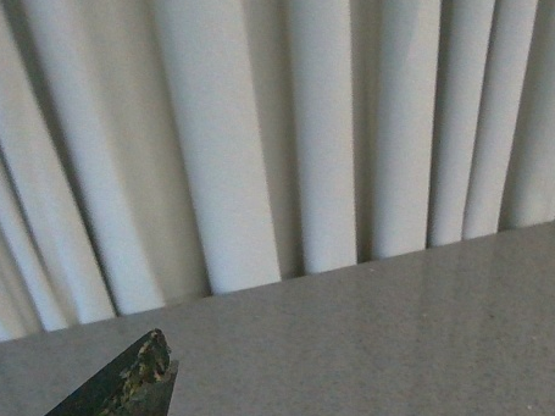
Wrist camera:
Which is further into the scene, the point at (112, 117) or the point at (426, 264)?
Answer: The point at (426, 264)
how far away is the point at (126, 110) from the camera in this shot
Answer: 20.7 inches
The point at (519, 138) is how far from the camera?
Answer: 26.9 inches
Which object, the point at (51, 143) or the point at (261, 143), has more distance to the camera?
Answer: The point at (261, 143)
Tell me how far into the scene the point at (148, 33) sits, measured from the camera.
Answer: 20.2 inches
